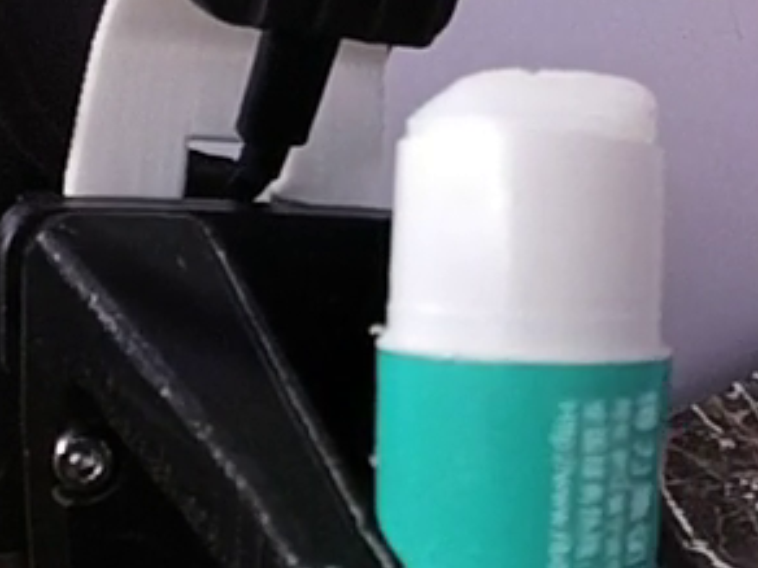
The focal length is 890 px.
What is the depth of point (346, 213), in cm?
11.7
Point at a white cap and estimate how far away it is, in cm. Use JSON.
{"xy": [530, 206], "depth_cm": 6.1}
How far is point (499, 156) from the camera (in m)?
0.061
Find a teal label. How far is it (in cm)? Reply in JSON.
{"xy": [520, 470], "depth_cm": 6.1}
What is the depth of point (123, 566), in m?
0.094
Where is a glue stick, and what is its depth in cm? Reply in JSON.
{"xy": [520, 348], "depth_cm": 6.1}
